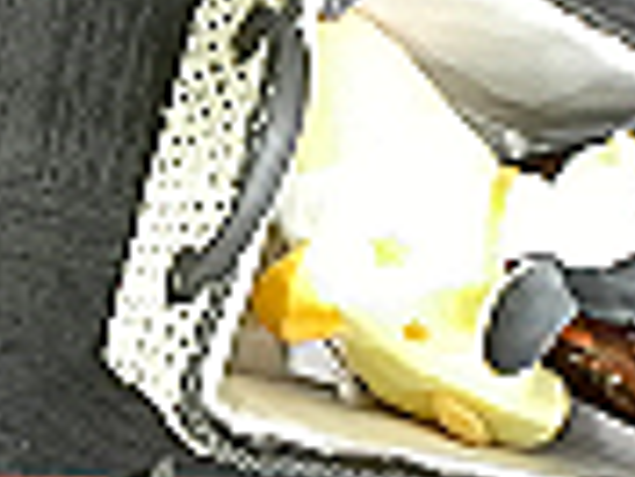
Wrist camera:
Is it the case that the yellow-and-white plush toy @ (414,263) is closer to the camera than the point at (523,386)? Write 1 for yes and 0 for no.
1
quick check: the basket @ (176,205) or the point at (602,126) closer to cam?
The basket @ (176,205)
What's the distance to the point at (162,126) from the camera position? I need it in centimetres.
Roughly 44.9cm
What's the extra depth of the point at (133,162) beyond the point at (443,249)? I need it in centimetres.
Roughly 7.0cm
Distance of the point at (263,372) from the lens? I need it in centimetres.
Roughly 47.7cm
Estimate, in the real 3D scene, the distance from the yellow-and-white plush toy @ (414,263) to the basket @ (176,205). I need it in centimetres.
Roughly 14.1cm
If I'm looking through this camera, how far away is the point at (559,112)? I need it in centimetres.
Roughly 50.6cm
